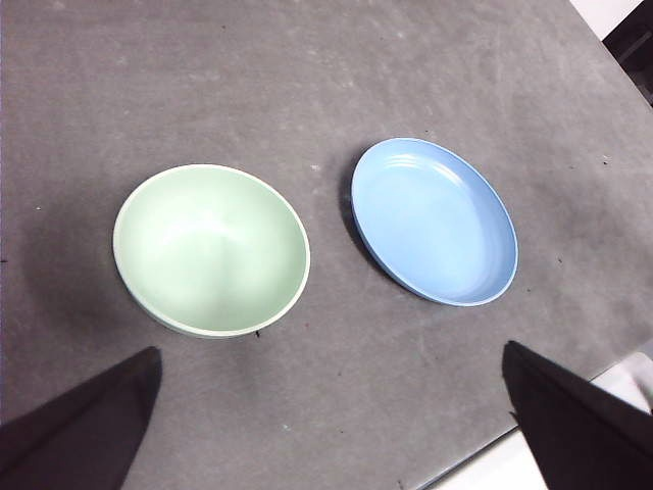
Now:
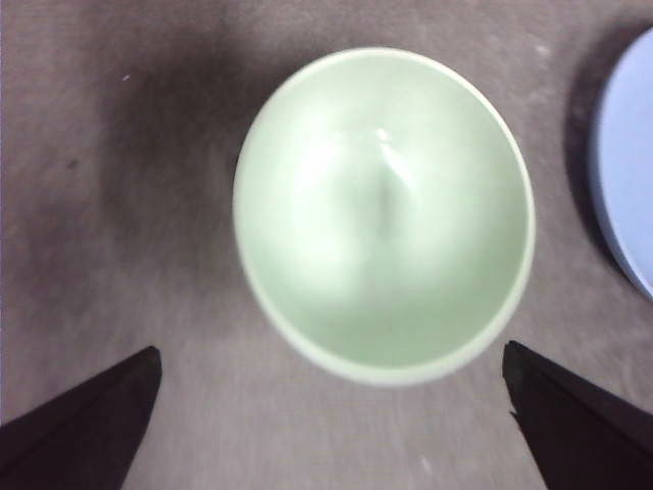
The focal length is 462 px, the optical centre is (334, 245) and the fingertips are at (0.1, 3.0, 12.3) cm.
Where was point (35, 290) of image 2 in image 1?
out of view
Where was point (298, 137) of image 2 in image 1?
[154, 218]
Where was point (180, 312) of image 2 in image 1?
[85, 344]
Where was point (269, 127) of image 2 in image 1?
[133, 209]
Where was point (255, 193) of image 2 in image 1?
[129, 249]
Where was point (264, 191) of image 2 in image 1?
[136, 250]
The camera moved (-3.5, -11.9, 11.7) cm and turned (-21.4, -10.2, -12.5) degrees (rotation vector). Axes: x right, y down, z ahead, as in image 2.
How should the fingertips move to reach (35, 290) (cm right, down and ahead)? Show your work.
Match in image 1: out of view, so can't triangulate
Depth by eye: about 20.4 cm
Right of the camera = (x - centre x) * depth / focal length = (35 - 334) * 20.4 / 462 = -13.2 cm
Down from the camera = (y - centre y) * depth / focal length = (290 - 245) * 20.4 / 462 = 2.0 cm
From the fingertips = (right, down, depth) - fingertips = (-13.2, 2.0, 20.4) - (0.1, 3.0, 12.3) = (-13.3, -1.0, 8.1) cm
Between the fingers? no
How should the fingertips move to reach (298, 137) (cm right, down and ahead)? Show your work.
Match in image 1: (154, 218)
Lens distortion: small
Without the rotation = (154, 218) rotated by (21.4, 10.2, 12.5) degrees = (259, 6)
Disparity in y = 6 - 137 = -131 px
Pixels from centre = 6 - 245 = -239 px
Depth = (focal length * move down - pixels from centre * move ahead) / disparity = (462 * (-11.9) - (-239) * 11.7) / (-131) = (-5497.8 - (-2796.3)) / (-131) = -2701.5 / (-131) = 20.6 cm
Right of the camera = (x - centre x) * depth / focal length = (298 - 334) * 20.6 / 462 = -1.6 cm
Down from the camera = (y - centre y) * depth / focal length = (137 - 245) * 20.6 / 462 = -4.8 cm
From the fingertips = (right, down, depth) - fingertips = (-1.6, -4.8, 20.6) - (0.1, 3.0, 12.3) = (-1.7, -7.8, 8.3) cm
Between the fingers? no
